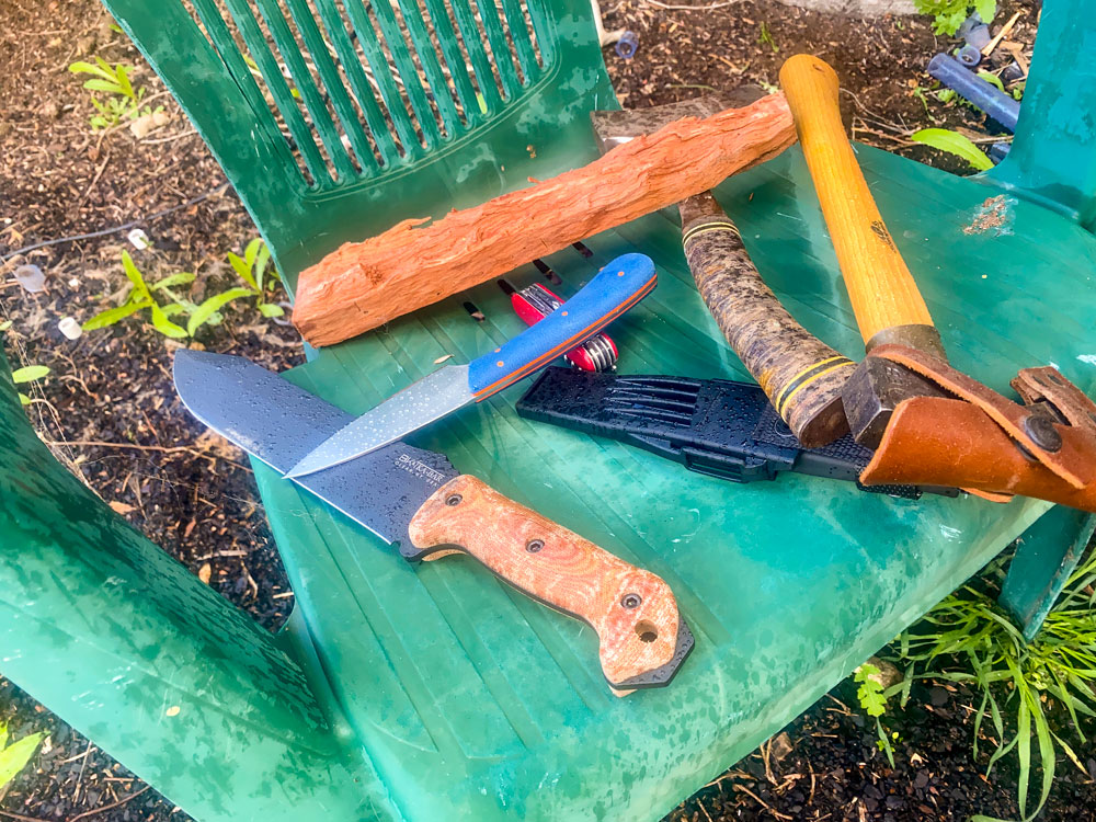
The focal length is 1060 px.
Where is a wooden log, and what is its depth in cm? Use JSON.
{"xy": [529, 221], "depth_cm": 59.0}
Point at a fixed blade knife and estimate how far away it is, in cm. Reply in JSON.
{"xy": [446, 516], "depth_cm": 49.4}
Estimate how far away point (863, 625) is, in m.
0.483
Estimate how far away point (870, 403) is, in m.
0.424
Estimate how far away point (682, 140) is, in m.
0.591
